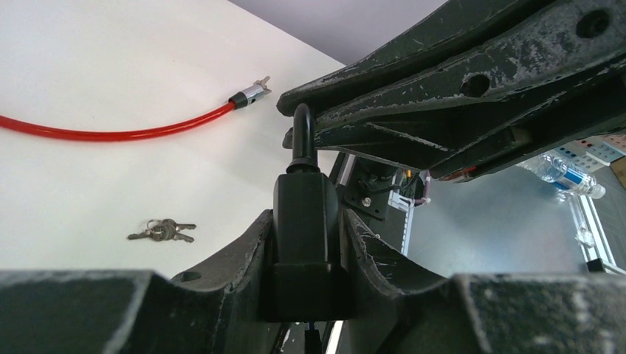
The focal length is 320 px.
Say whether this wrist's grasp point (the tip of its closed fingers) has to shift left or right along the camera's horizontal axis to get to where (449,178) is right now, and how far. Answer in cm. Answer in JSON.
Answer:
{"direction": "right", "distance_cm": 7.0}

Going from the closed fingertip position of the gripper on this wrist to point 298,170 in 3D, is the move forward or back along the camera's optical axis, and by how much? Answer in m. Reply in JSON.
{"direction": "back", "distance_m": 0.026}

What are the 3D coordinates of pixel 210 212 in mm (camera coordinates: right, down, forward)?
(-129, 42, 392)

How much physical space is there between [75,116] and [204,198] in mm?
194

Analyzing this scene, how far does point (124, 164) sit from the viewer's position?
0.386m

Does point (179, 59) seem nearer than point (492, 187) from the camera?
Yes

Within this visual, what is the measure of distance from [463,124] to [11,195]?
42.3 cm

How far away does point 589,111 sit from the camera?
0.110 metres

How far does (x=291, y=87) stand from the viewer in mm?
584

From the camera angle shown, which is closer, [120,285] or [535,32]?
[120,285]

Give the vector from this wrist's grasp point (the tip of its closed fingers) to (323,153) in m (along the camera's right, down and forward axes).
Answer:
(0.016, -0.057, 0.374)

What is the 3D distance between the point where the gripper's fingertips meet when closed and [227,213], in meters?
0.273

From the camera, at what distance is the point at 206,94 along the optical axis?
1.642 feet

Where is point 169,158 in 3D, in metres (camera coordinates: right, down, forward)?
(-0.190, -0.025, 0.412)

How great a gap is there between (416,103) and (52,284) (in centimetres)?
11.4

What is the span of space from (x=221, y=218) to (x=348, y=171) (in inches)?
8.26

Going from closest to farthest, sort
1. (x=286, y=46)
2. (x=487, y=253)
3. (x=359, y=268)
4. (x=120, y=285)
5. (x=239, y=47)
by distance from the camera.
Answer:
(x=120, y=285)
(x=359, y=268)
(x=487, y=253)
(x=239, y=47)
(x=286, y=46)

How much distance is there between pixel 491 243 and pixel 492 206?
0.288 ft

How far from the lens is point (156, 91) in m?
0.467

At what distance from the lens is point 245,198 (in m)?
0.420

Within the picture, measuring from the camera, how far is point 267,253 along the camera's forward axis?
10.9 centimetres

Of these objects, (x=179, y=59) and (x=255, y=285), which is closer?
(x=255, y=285)

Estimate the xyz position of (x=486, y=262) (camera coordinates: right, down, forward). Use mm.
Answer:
(278, 138, 510)

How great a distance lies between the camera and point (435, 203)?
54.4cm

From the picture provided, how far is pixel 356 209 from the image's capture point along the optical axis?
0.467 meters

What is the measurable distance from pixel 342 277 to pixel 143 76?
19.51 inches

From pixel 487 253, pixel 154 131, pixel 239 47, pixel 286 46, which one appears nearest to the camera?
pixel 154 131
